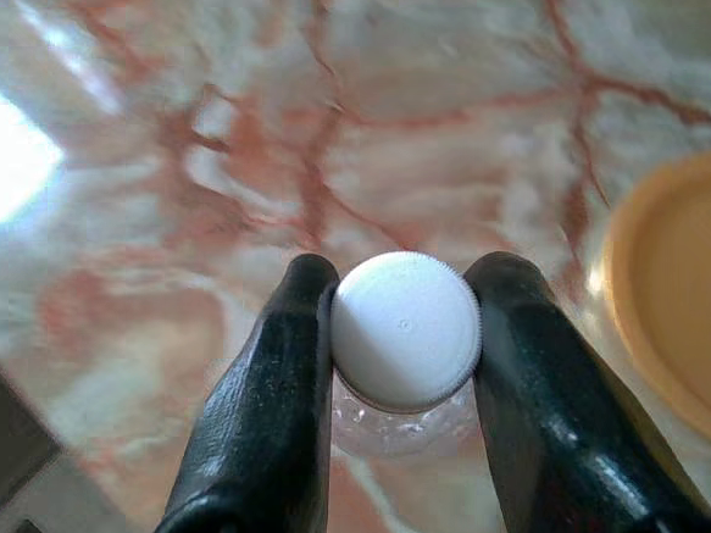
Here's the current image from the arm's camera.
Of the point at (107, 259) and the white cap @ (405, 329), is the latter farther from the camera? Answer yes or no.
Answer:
no
